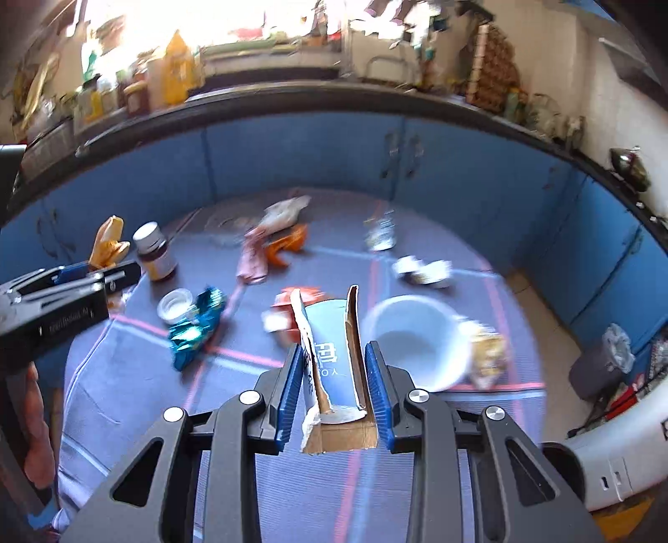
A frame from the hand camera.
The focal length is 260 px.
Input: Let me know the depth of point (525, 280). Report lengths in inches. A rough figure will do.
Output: 48 inches
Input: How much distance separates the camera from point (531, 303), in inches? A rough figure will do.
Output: 44 inches
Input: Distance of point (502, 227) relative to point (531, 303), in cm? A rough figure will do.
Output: 62 centimetres
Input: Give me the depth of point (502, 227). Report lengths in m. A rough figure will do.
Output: 0.82 metres
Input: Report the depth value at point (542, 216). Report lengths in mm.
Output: 884 millimetres
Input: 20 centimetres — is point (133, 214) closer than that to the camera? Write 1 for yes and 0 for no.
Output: 0
